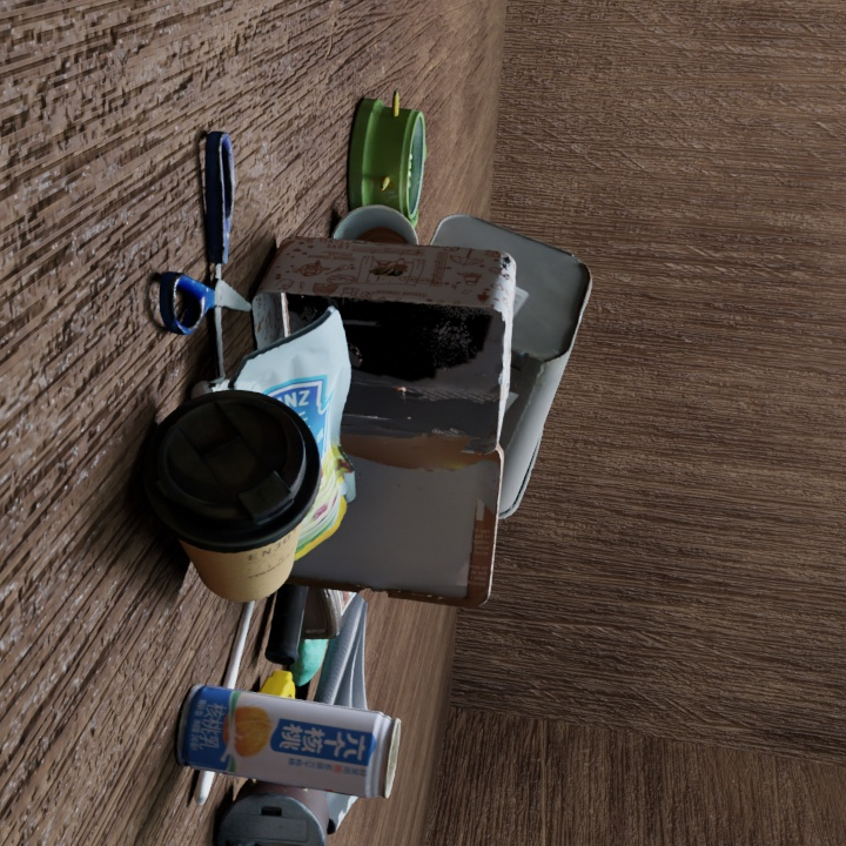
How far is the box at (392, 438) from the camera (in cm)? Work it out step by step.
Opposite edges: (389, 243), (389, 596)
True size across the view ≈ 25.9 cm
Size in pixels = 596 − 243 = 353 px
Focal length ≈ 1080 px
Distance from the camera = focal length × true size ÷ size in pixels = 1080 × 25.9 ÷ 353 = 79.2 cm
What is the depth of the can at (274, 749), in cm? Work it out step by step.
Opposite edges: (178, 725), (397, 761)
True size across the view ≈ 14.1 cm
Size in pixels = √((397 − 178)² + (761 − 725)²) = 222 px
Distance from the camera = focal length × true size ÷ size in pixels = 1080 × 14.1 ÷ 222 = 68.6 cm
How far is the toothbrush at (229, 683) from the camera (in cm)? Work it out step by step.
Opposite edges: (249, 602), (199, 804)
True size across the view ≈ 14.8 cm
Size in pixels = √((249 − 199)² + (804 − 602)²) = 208 px
Distance from the camera = focal length × true size ÷ size in pixels = 1080 × 14.8 ÷ 208 = 76.8 cm
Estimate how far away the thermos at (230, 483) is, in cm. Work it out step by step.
Opposite edges: (234, 389), (234, 602)
True size across the view ≈ 11.9 cm
Size in pixels = 602 − 389 = 213 px
Distance from the camera = focal length × true size ÷ size in pixels = 1080 × 11.9 ÷ 213 = 60.3 cm
